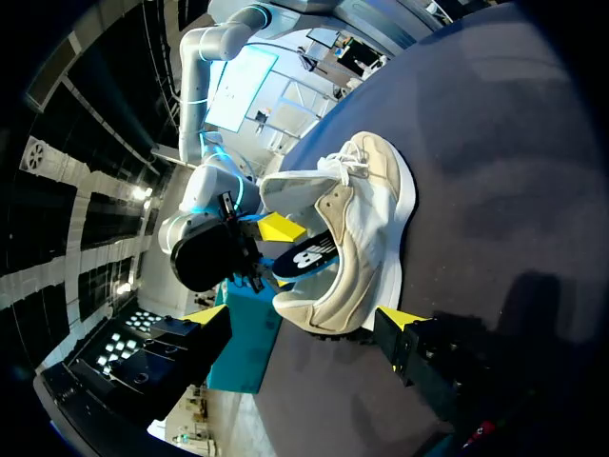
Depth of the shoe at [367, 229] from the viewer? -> Around 178 millimeters
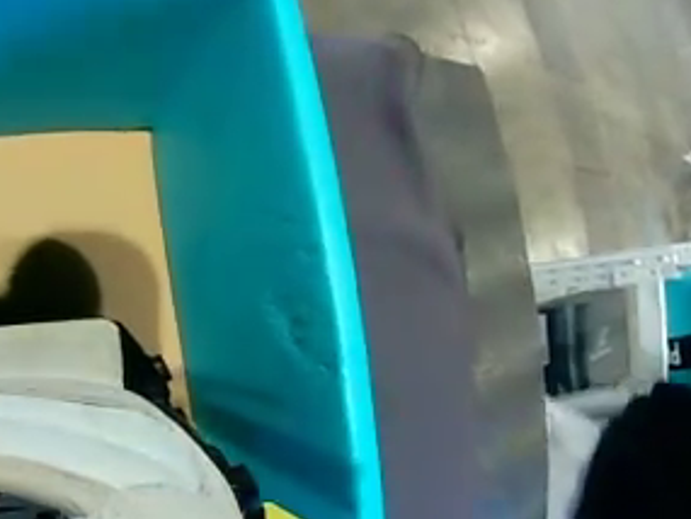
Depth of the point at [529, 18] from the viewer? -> Around 2156 millimeters
